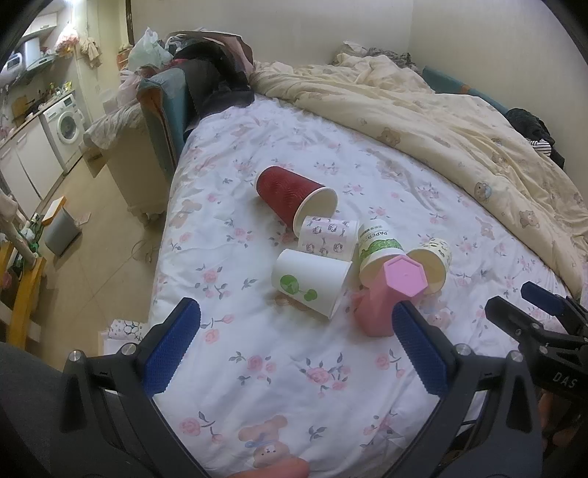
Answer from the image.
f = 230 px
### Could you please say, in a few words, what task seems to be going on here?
Picking up or sorting cups

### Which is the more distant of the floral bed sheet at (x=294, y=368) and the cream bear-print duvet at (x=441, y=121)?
The cream bear-print duvet

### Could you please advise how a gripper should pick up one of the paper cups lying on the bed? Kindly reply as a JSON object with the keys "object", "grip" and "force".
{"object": "paper cup", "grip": "close the fingers gently around opposite sides of the cup", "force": "light, to avoid crushing it"}

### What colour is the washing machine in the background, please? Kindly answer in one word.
White

